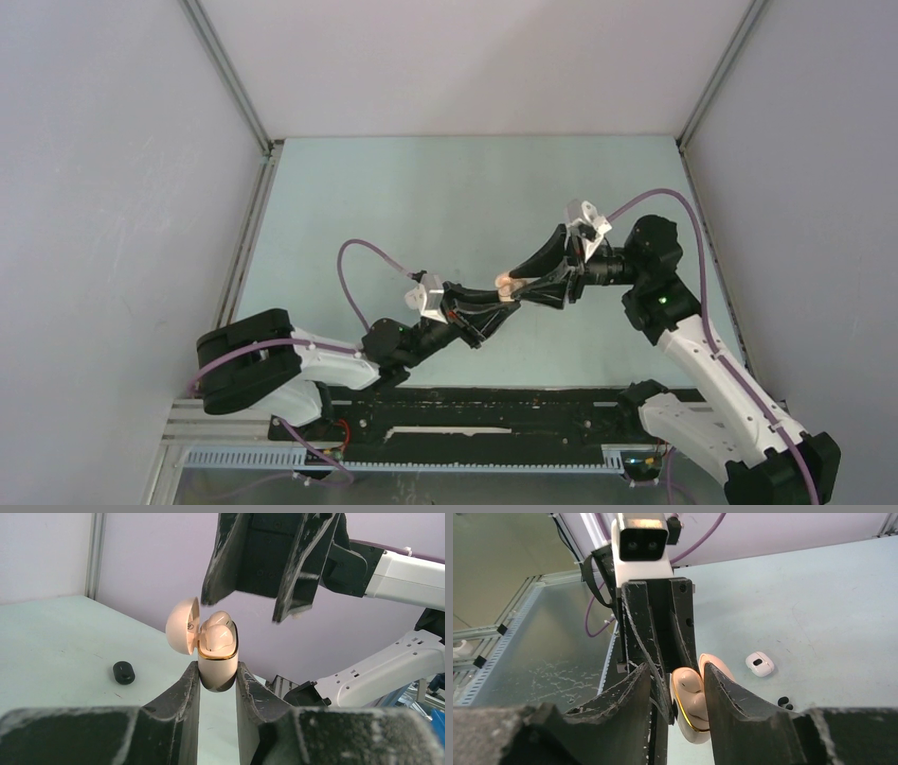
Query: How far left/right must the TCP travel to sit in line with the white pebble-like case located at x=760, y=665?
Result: right by 16.6 cm
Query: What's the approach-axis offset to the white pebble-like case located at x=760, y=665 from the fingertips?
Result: 16.5 cm
